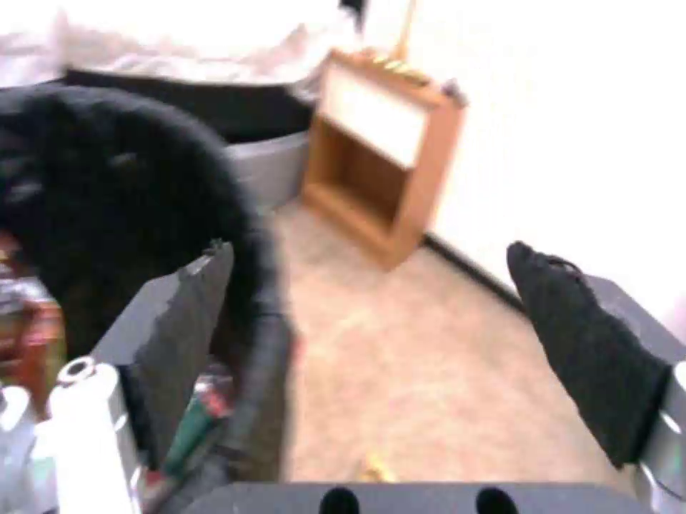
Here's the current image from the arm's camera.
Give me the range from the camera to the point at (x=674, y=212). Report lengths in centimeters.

Around 97.3cm.

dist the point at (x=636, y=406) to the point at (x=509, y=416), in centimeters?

Around 90.2cm.

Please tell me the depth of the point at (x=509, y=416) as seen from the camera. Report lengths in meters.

Around 0.862m.

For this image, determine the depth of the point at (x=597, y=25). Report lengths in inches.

Around 38.9in.

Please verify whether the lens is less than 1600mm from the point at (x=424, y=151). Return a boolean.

True

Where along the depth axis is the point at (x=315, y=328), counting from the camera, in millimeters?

Around 871mm.

